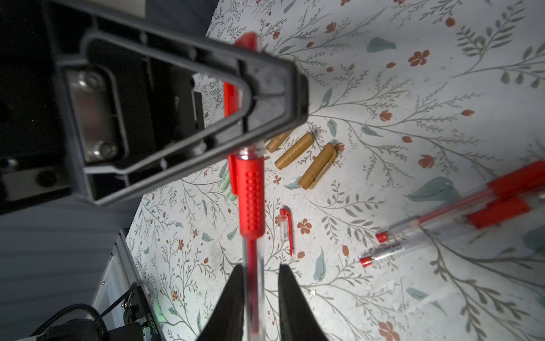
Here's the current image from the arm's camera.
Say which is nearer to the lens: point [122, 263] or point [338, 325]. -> point [338, 325]
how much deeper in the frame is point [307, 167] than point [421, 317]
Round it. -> about 9 cm
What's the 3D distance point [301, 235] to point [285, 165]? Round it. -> about 8 cm
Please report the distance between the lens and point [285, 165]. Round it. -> about 25 cm
